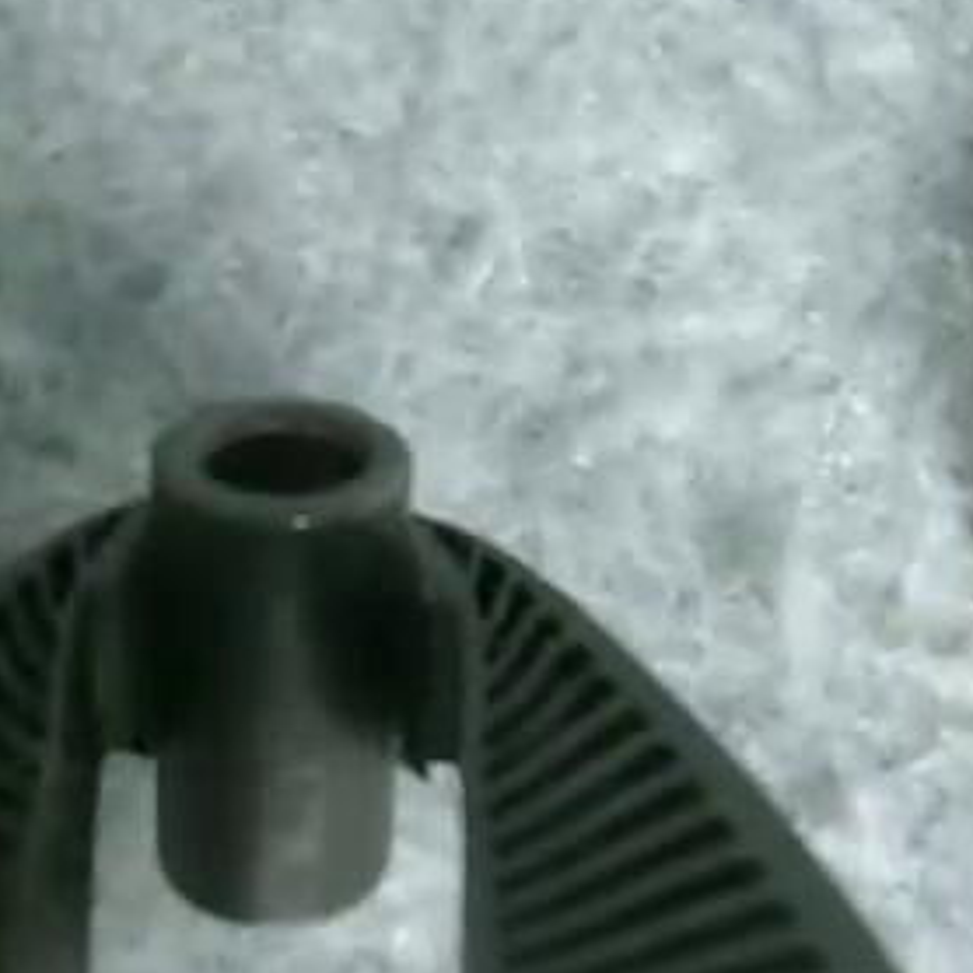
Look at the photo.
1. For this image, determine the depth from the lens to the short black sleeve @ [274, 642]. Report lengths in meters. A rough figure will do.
About 0.11 m.
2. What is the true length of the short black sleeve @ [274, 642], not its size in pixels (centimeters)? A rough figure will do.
4 cm end to end.
